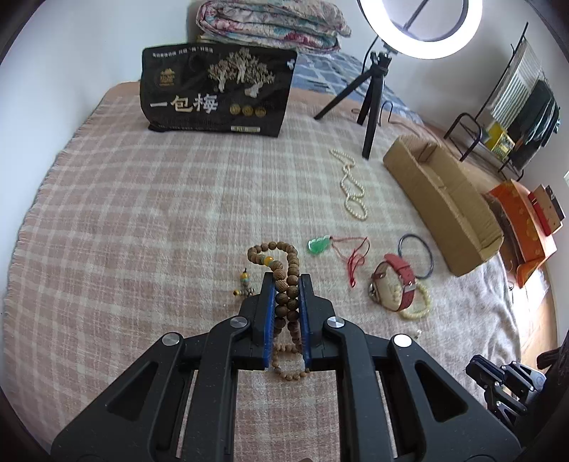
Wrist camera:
viewer distance to the surface at [293, 190]: 29 cm
Euclidean distance the surface at [372, 245] to the surface at [248, 107]: 26 cm
sensor-to-surface at [246, 245] distance: 23 cm
farther target (the surface at [328, 48], the surface at [248, 107]): The surface at [328, 48]
the surface at [296, 184] camera distance: 29 cm
